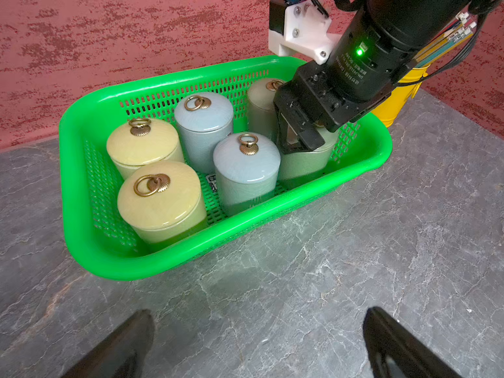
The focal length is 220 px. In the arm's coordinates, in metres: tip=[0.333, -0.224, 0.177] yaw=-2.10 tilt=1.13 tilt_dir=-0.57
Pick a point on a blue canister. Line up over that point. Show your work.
Blue canister: at (244, 170)
Going straight down, the gripper lands at: (246, 352)
Offset right in the image ≈ -0.008 m
Offset up in the image ≈ 0.149 m
Image right, in the arm's axes = (cos(yaw), sin(yaw)) = (cos(-2.10), sin(-2.10)) = (-0.505, -0.863)
Image up, in the arm's axes = (-sin(yaw), cos(yaw)) = (0.863, -0.505)
Move = offset right × image right + offset up × image up = -0.008 × (-0.505, -0.863) + 0.149 × (0.863, -0.505) = (0.133, -0.068) m
Target = tip + move = (0.333, -0.224) + (0.133, -0.068) = (0.466, -0.292) m
Length of the move = √(0.133² + (-0.068)²) = 0.149 m
Lined up already (within 0.02 m)? 0.149 ≥ 0.02, so no
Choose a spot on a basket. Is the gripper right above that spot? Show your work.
Basket: at (184, 258)
Going straight down, the gripper lands at: (246, 352)
Offset right in the image ≈ -0.055 m
Offset up in the image ≈ 0.054 m
Image right, in the arm's axes = (cos(yaw), sin(yaw)) = (cos(-2.10), sin(-2.10)) = (-0.505, -0.863)
Image up, in the arm's axes = (-sin(yaw), cos(yaw)) = (0.863, -0.505)
Move = offset right × image right + offset up × image up = -0.055 × (-0.505, -0.863) + 0.054 × (0.863, -0.505) = (0.074, 0.020) m
Target = tip + move = (0.333, -0.224) + (0.074, 0.020) = (0.407, -0.204) m
Length of the move = √(0.074² + 0.020²) = 0.077 m
Lined up (within 0.02 m)? 0.077 ≥ 0.02, so no
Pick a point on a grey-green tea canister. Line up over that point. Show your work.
Grey-green tea canister: at (307, 162)
Going straight down, the gripper lands at: (246, 352)
Offset right in the image ≈ 0.073 m
Offset up in the image ≈ 0.191 m
Image right, in the arm's axes = (cos(yaw), sin(yaw)) = (cos(-2.10), sin(-2.10)) = (-0.505, -0.863)
Image up, in the arm's axes = (-sin(yaw), cos(yaw)) = (0.863, -0.505)
Move = offset right × image right + offset up × image up = 0.073 × (-0.505, -0.863) + 0.191 × (0.863, -0.505) = (0.128, -0.159) m
Target = tip + move = (0.333, -0.224) + (0.128, -0.159) = (0.461, -0.383) m
Length of the move = √(0.128² + (-0.159)²) = 0.204 m
Lined up already (within 0.02 m)? 0.204 ≥ 0.02, so no
